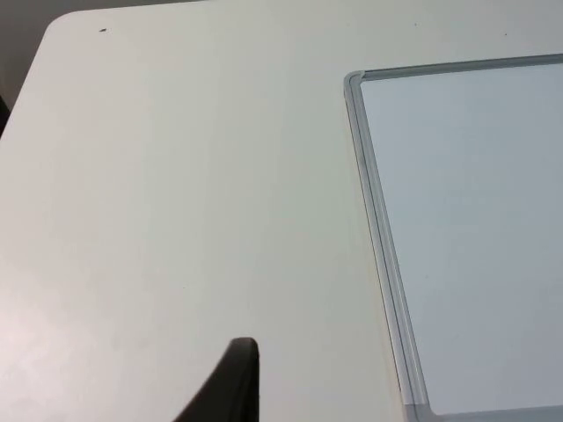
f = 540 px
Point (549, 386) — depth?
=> 37.8 cm.
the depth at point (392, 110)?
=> 56.6 cm.
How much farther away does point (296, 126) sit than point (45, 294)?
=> 11.6 cm.
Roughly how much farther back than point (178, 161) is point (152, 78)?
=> 8.8 cm.
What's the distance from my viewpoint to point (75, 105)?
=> 60.2 cm.
